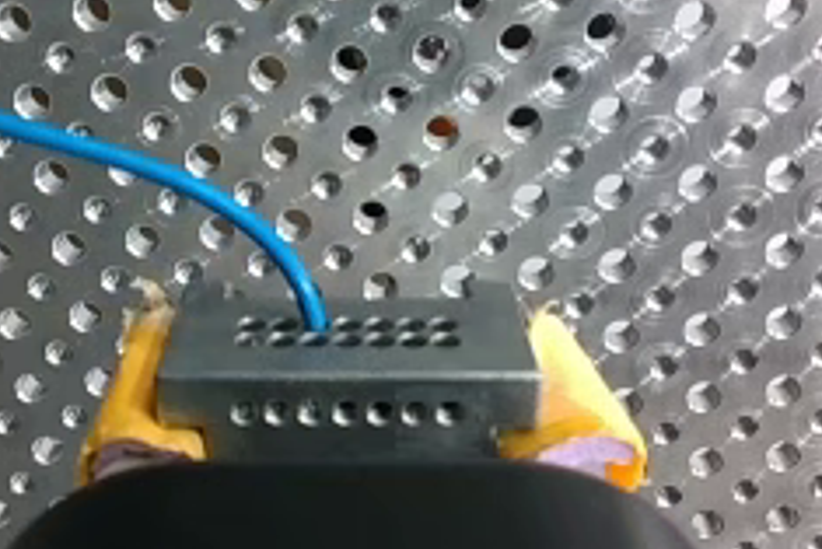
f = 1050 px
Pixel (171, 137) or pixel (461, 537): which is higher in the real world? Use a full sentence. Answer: The one that's higher is pixel (461, 537).
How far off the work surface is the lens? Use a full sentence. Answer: The lens's height over the work surface is 25.1 cm.
